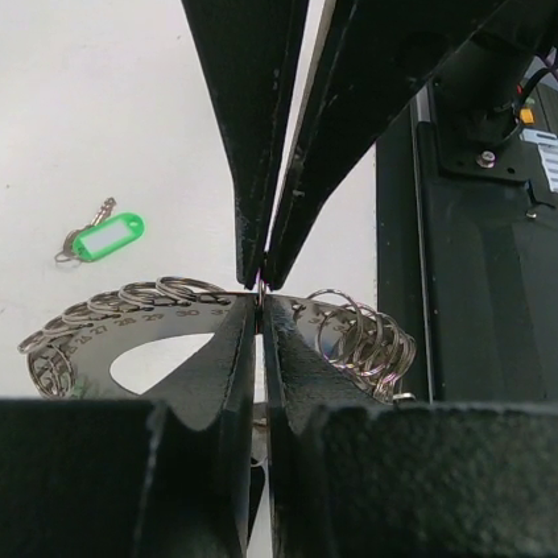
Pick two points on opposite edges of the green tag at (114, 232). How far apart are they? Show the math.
Actual size ≈ 4.8 cm
Edge pixels: (76, 252), (142, 219)
Size in pixels = √((142 - 76)² + (252 - 219)²) = 74 px
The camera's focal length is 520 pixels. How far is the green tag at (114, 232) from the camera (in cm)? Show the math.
Depth = focal length · actual size / size in pixels = 520 · 4.8 / 74 = 33.7 cm
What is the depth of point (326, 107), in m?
0.087
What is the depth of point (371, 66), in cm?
8.0
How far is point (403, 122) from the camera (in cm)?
44.9
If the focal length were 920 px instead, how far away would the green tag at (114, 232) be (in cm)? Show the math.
Depth = focal length · actual size / size in pixels = 920 · 4.8 / 74 = 59.7 cm
